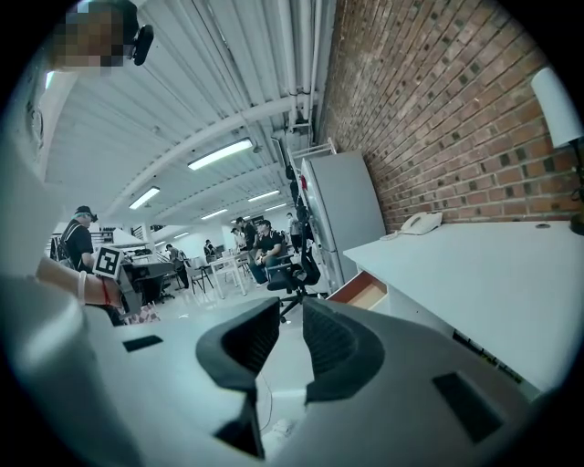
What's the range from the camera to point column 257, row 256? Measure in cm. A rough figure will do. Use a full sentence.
In this image, the depth of point column 257, row 256 is roughly 265 cm.
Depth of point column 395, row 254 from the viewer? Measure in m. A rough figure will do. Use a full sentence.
Point column 395, row 254 is at a depth of 0.46 m.
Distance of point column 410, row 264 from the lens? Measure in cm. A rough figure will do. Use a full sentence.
From where the picture was taken, point column 410, row 264 is about 34 cm away.
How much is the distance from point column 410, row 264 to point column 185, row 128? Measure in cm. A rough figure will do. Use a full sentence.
Point column 410, row 264 and point column 185, row 128 are 285 cm apart.
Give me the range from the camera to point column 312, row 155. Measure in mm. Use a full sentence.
Along the camera's viewing axis, point column 312, row 155 is 1698 mm out.
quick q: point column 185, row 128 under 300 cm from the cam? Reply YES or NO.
YES.
